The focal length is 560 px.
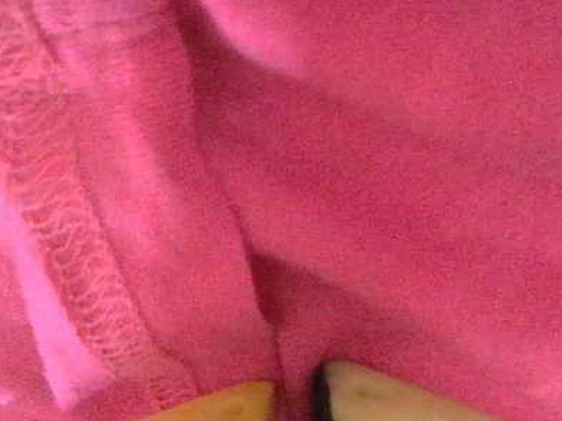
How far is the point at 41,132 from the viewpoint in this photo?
8.1cm

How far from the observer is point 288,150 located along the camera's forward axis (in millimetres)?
86

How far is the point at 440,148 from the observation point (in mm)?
83

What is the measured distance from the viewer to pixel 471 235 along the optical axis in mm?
87

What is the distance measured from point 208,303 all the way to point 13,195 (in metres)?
0.034

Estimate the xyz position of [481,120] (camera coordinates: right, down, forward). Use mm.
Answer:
(29, -13, 78)

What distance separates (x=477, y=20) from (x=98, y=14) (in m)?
0.052

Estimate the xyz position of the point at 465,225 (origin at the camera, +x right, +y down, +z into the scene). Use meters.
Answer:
(0.029, 0.002, 0.086)

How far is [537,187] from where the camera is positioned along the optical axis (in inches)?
3.28

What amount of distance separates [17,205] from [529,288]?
8.0cm

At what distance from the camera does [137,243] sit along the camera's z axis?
8.8 cm

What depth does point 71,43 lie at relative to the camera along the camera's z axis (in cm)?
7.7

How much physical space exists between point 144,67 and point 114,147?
0.041 ft

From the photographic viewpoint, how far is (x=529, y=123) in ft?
0.256

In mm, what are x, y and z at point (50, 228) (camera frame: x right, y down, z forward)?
(-35, 3, 86)

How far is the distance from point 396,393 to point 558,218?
0.119 feet

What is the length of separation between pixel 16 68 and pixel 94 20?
0.013 m

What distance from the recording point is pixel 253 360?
95mm
